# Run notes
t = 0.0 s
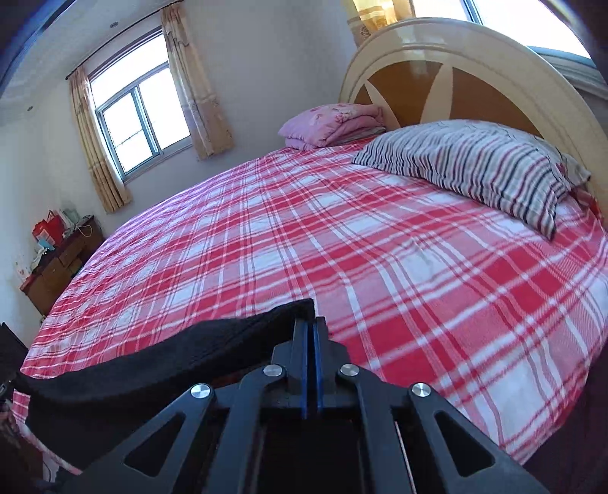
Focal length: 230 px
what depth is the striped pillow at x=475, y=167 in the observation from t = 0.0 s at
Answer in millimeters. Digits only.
307
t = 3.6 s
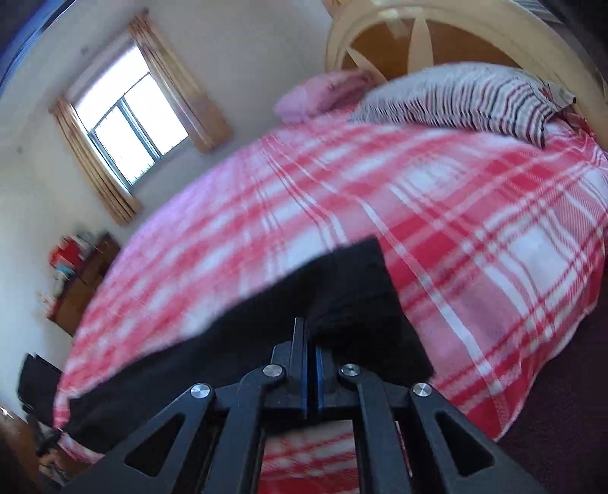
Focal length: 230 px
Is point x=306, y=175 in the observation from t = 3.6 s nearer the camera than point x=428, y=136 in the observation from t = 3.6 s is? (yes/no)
No.
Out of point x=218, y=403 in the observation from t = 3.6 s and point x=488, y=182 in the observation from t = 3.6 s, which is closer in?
point x=218, y=403 in the observation from t = 3.6 s
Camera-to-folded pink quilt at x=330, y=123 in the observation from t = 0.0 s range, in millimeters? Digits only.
942
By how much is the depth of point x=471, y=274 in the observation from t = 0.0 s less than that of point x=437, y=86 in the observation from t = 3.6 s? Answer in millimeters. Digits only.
147
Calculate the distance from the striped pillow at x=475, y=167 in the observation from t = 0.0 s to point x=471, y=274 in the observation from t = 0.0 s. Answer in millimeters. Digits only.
261
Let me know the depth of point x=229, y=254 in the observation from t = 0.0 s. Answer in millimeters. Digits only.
452
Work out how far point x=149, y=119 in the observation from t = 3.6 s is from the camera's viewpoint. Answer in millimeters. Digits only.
1711
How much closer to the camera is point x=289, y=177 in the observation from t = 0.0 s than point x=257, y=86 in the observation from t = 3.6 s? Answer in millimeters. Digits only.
1023
